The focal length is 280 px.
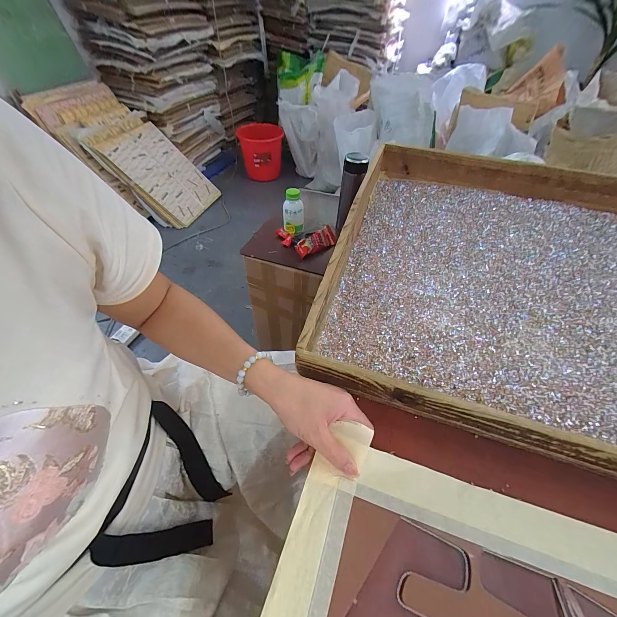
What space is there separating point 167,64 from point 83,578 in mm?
2272

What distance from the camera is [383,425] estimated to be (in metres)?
0.328

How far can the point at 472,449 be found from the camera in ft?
1.043

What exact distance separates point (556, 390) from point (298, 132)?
2178mm

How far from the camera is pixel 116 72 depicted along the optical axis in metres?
1.577

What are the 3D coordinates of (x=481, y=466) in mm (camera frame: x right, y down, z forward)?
(187, 170, 306)

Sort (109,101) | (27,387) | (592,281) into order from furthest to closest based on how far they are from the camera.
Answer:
(109,101), (592,281), (27,387)

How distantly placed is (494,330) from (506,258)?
0.604 feet

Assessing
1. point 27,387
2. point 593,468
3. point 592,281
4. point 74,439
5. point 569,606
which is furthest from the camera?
point 592,281

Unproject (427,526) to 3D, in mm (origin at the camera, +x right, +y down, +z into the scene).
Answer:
(114, 209, 271)

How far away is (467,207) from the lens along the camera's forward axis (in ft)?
2.048

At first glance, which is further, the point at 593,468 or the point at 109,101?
the point at 109,101

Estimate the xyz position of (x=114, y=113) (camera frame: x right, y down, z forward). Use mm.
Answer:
(-1048, -1054, 1535)

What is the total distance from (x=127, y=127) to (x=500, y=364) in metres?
2.049

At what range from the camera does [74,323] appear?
0.208 meters

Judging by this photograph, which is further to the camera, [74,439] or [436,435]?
[436,435]

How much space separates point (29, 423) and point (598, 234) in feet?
2.872

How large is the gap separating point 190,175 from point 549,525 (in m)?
2.095

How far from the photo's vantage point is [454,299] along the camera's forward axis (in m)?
0.451

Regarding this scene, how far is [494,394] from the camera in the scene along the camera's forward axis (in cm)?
34.0

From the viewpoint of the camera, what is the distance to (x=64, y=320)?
0.650ft

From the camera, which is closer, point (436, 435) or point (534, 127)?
point (436, 435)

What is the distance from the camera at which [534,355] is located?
0.383 metres
